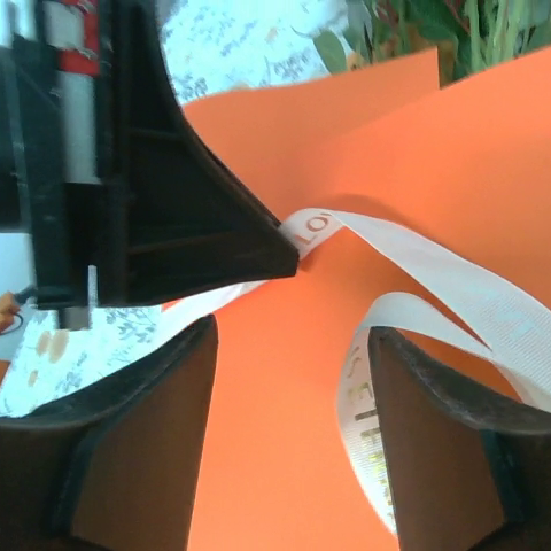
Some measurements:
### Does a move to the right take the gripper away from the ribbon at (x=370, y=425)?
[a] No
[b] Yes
a

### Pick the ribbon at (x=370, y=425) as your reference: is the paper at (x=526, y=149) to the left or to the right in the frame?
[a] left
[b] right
b

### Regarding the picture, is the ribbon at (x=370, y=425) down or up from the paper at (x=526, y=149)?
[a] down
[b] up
a

